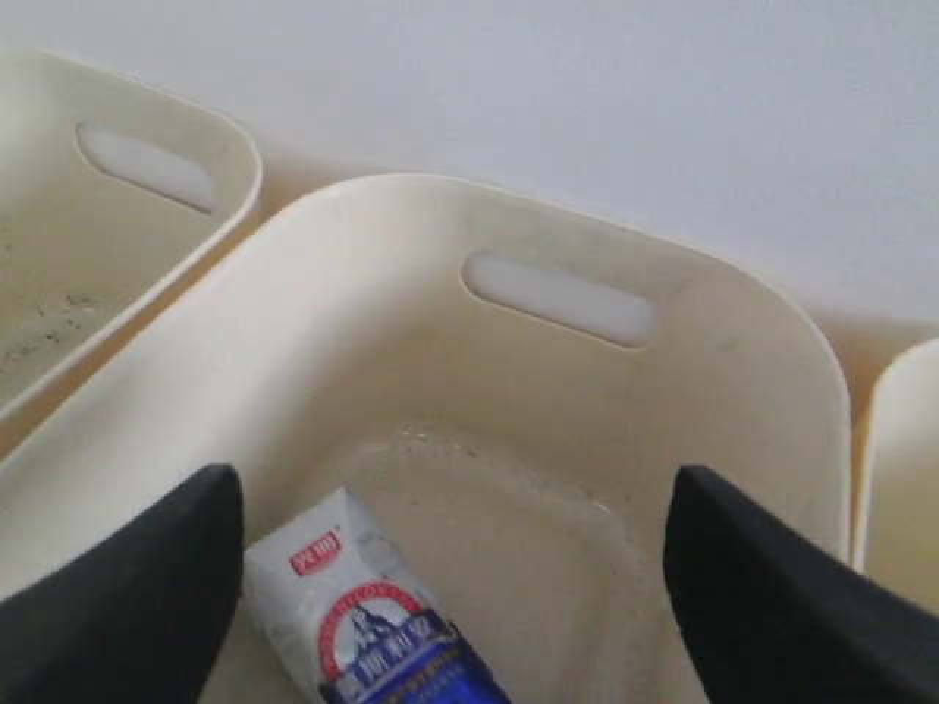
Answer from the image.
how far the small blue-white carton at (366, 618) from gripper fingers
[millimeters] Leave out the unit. 130
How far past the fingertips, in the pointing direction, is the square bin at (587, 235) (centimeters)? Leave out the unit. 14.3
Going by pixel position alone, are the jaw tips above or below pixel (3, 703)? above
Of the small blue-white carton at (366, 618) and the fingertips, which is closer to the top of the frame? the fingertips
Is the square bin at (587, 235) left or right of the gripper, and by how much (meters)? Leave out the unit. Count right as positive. 0.044
